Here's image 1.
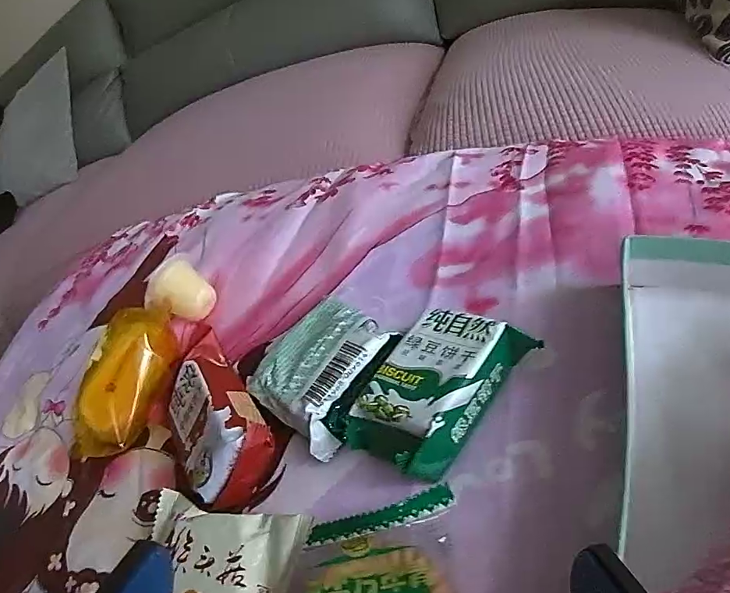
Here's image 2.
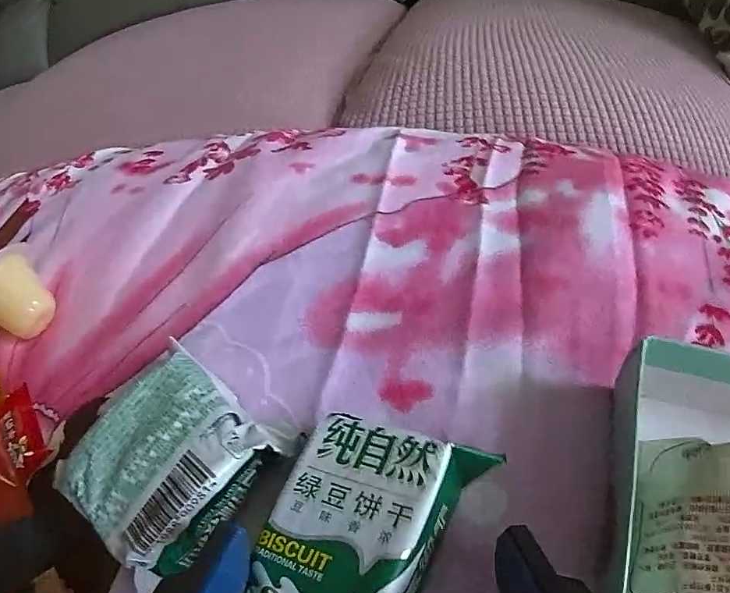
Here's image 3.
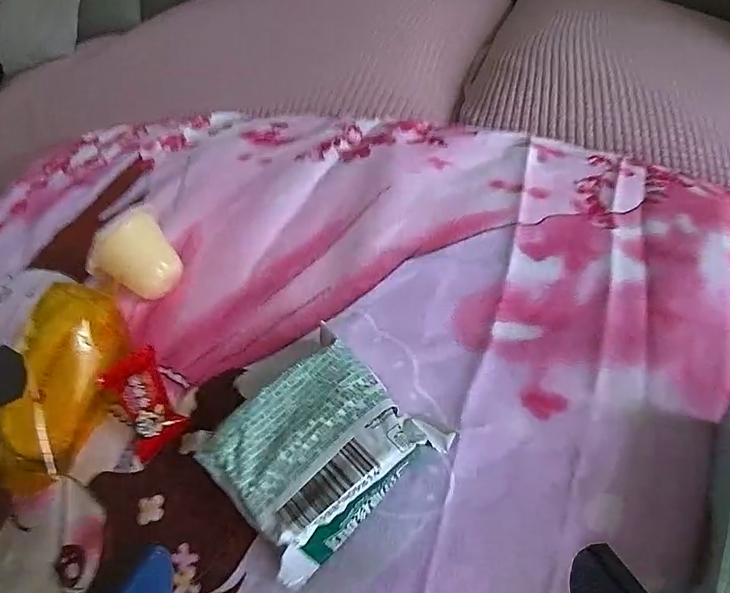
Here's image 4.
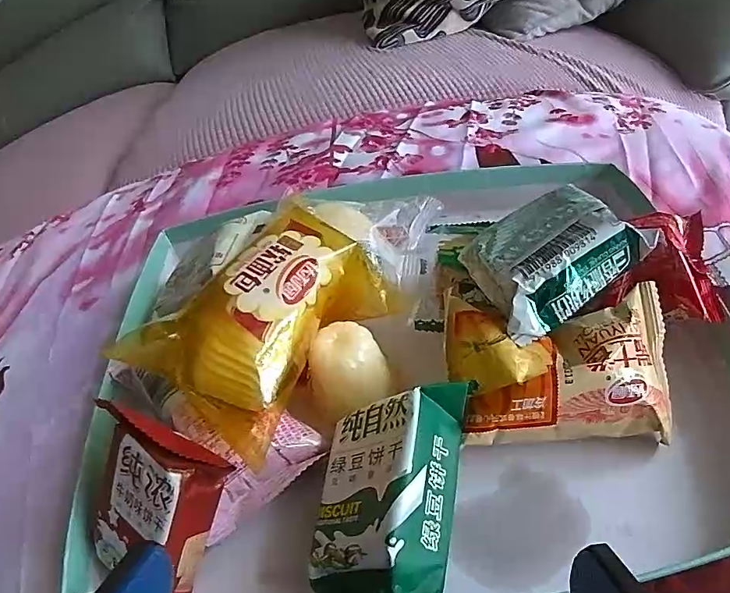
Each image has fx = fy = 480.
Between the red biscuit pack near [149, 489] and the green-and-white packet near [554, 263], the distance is 160 mm.
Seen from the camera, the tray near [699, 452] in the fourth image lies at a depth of 157 mm.
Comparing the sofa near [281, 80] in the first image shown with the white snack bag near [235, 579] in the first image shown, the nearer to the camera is the white snack bag.
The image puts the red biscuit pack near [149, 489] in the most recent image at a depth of 137 mm.
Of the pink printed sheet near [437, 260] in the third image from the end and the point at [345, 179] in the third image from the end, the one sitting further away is the point at [345, 179] in the third image from the end.
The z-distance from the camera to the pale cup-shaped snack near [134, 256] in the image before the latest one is 213 mm.
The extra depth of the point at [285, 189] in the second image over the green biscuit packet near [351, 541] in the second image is 134 mm.
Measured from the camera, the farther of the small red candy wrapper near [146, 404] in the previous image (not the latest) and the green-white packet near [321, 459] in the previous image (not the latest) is the small red candy wrapper.
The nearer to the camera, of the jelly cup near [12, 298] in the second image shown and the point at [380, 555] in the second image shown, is the point at [380, 555] in the second image shown.
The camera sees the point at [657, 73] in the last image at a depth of 494 mm.
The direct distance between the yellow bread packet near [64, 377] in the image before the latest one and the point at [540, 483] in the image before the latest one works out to 190 mm.
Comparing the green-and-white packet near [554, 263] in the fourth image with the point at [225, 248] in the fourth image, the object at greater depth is the point at [225, 248] in the fourth image.
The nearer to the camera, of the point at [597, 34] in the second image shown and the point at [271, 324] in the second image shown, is the point at [271, 324] in the second image shown.
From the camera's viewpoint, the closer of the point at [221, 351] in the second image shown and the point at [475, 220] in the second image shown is the point at [221, 351] in the second image shown.
